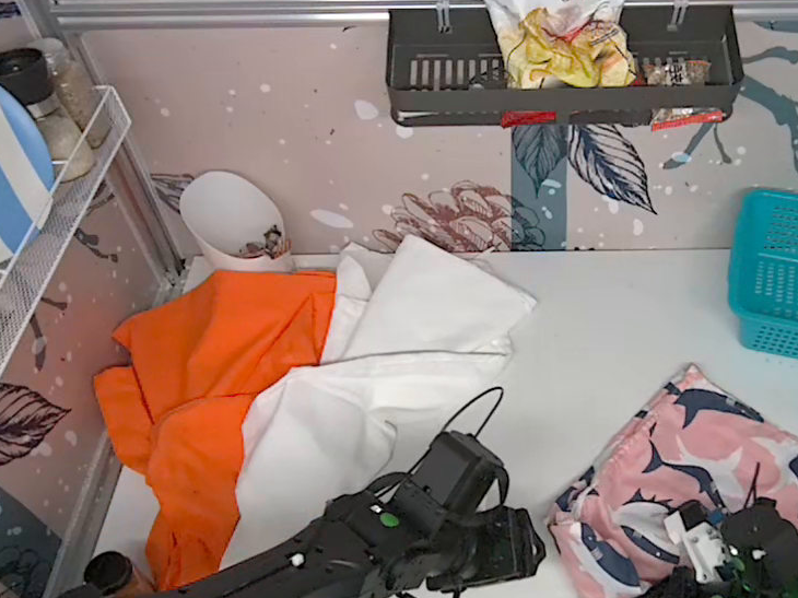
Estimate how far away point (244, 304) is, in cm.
110.0
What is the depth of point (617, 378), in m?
1.080
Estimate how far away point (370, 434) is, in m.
1.027
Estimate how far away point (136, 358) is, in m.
1.089
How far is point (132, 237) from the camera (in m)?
1.201
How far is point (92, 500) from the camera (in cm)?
103.8
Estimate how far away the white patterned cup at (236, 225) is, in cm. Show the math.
Endpoints: (206, 255), (265, 195)
Physical size: about 12.1 cm
Apparent size = sqrt((265 - 206)^2 + (255 - 195)^2) = 84 px
Focal length: about 790 px
Depth = focal length * physical size / apparent size = 790 * 12.1 / 84 = 113.8 cm
